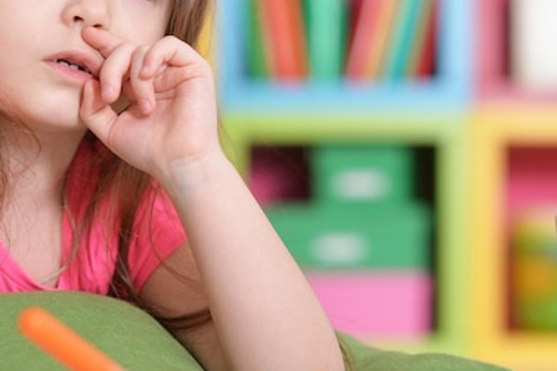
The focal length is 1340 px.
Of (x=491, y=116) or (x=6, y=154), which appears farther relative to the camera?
(x=491, y=116)

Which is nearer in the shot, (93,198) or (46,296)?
(46,296)

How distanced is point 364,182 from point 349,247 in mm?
119

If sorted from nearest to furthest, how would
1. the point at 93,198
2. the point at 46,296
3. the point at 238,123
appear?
the point at 46,296, the point at 93,198, the point at 238,123

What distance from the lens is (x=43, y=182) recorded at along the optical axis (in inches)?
43.9

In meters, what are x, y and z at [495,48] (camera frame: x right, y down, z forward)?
(0.42, -0.26, 2.59)

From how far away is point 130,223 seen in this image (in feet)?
3.79

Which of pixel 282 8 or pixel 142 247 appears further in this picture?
pixel 282 8

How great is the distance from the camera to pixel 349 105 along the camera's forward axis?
7.36 ft

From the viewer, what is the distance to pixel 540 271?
7.62 ft

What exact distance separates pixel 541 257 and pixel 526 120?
24cm

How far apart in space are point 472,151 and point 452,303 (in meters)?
0.25

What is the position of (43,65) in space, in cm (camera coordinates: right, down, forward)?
(-17, -9, 98)

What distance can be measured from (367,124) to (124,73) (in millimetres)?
1281

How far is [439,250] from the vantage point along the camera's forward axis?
2252 millimetres

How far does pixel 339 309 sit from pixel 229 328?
4.15 feet

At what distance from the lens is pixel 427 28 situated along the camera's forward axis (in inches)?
90.9

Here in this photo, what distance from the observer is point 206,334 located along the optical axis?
106 centimetres

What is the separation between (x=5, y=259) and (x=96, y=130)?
5.5 inches

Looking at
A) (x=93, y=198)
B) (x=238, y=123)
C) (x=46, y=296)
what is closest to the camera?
(x=46, y=296)

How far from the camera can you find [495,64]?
102 inches

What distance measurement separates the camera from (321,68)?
228 centimetres

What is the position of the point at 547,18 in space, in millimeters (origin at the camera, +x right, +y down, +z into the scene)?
(465, -289, 2343)
